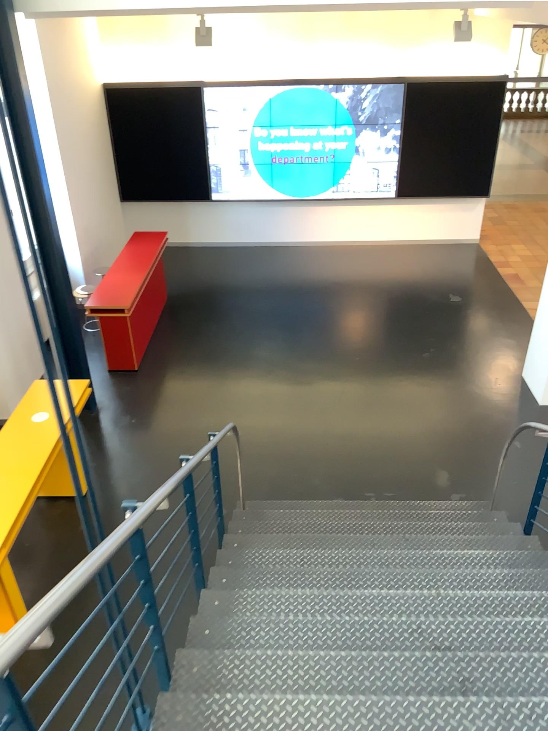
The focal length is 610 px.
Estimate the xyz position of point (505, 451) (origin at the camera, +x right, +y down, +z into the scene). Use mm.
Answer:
(1782, 717, 4664)

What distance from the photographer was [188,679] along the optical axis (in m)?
2.33

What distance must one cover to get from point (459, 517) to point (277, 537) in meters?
1.46

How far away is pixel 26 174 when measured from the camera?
1390 mm

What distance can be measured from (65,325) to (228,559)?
2.55 m

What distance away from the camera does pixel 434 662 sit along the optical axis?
2.50 metres

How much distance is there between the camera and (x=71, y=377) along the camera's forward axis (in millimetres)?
1610

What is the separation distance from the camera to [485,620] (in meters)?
2.89

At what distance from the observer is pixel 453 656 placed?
2.55 metres

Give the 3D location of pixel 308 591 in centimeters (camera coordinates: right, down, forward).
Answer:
(19, 125, 325)

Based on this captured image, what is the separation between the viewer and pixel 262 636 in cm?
272

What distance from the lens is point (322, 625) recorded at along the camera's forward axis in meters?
2.84

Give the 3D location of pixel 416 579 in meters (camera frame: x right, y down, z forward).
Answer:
(0.80, 1.24, 3.39)

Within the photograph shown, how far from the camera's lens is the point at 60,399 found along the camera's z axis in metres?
1.63
